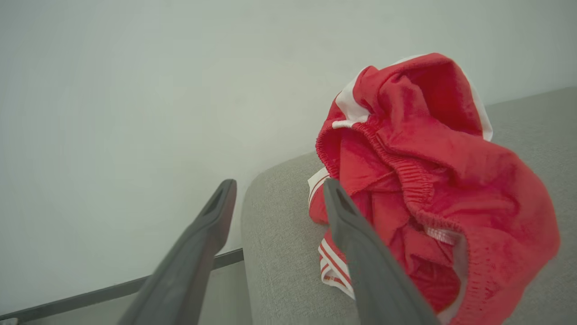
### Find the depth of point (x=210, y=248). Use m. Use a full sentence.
The camera is separated from point (x=210, y=248) by 0.079 meters.

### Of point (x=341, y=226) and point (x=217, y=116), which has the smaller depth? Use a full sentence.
Of point (x=341, y=226) and point (x=217, y=116), the lower depth value goes to point (x=341, y=226).

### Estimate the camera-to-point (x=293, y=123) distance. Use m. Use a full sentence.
Point (x=293, y=123) appears at a camera distance of 0.469 meters.

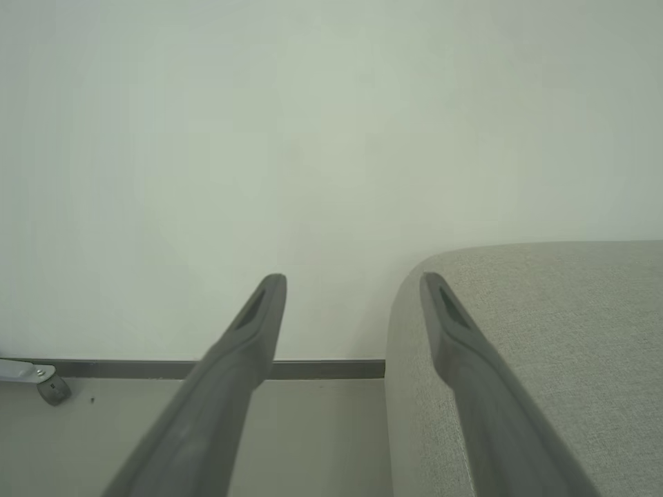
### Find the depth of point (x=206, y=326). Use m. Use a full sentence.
The camera is separated from point (x=206, y=326) by 0.662 meters.

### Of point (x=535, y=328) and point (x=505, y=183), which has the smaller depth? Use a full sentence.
Of point (x=535, y=328) and point (x=505, y=183), the lower depth value goes to point (x=535, y=328).

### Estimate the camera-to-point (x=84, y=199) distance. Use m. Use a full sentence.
Point (x=84, y=199) appears at a camera distance of 0.568 meters.

